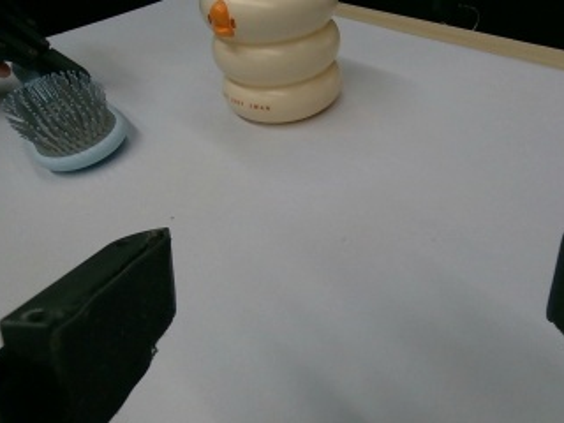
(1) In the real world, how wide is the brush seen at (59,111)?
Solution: To fit around the brush seen at (59,111), the fingers should spread 6.7 centimeters.
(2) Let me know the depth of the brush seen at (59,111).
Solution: The estimated depth of the brush seen at (59,111) from the camera is 29.1 centimeters.
